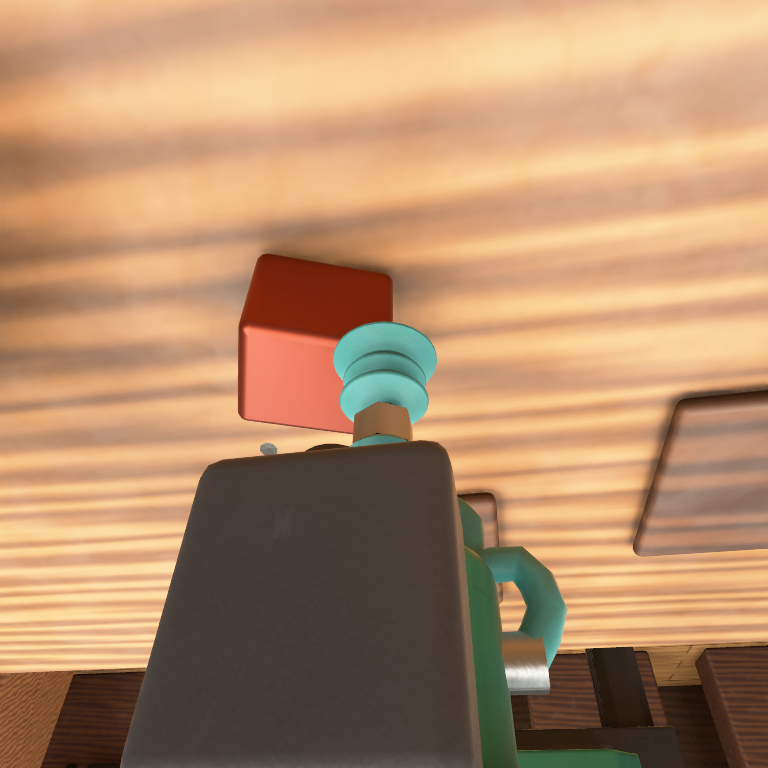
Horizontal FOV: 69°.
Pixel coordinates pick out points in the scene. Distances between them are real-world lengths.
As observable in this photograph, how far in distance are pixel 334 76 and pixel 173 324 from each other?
0.14 metres

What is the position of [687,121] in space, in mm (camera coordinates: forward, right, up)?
(199, 108, 93)

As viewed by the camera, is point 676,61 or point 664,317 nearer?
point 676,61

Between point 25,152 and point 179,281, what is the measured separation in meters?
0.07

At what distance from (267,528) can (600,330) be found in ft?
0.80

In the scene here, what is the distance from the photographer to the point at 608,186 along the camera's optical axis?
0.22m

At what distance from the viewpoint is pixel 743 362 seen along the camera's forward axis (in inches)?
11.33

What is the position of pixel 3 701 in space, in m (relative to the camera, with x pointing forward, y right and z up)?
(2.518, -1.706, -1.423)

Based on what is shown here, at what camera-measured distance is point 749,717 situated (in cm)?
291.3

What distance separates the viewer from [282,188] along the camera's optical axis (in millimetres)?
220

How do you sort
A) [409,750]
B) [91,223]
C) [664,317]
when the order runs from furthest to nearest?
1. [664,317]
2. [91,223]
3. [409,750]

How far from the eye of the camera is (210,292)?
259mm

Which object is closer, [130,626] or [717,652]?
[130,626]

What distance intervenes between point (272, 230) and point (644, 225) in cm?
15.3

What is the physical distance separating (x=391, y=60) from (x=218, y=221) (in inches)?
3.67

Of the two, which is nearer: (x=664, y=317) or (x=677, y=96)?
(x=677, y=96)

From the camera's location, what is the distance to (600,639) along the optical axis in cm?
59.6

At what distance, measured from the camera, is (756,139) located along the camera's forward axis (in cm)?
20.4

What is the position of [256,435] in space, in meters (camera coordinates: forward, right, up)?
(0.339, -0.077, -0.031)

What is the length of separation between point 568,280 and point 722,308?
7.7 cm

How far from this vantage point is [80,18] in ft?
0.59

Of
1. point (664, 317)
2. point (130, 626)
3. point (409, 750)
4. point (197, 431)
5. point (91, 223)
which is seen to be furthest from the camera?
point (130, 626)

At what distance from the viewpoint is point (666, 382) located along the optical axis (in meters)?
0.30
